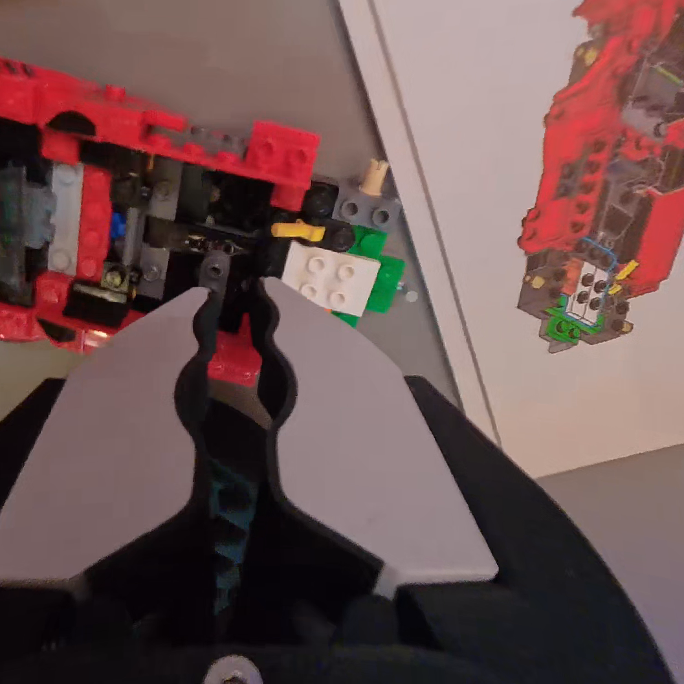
Tell me the distance between the camera and the red car near [51, 206]. Use a full sentence.
In this image, the depth of the red car near [51, 206] is roughly 120 millimeters.
Camera-to-spot at [541, 150] range? Use a full sentence.
In this image, the depth of the spot at [541, 150] is roughly 145 millimeters.
How far away does the spot at [127, 15] sit from the point where this was shot? Use a full sentence.
The z-distance from the camera to the spot at [127, 15] is 119 millimeters.
Estimate how far from the lens the spot at [621, 248] is. Use a full sentence.
From the lens, the spot at [621, 248] is about 160 millimeters away.
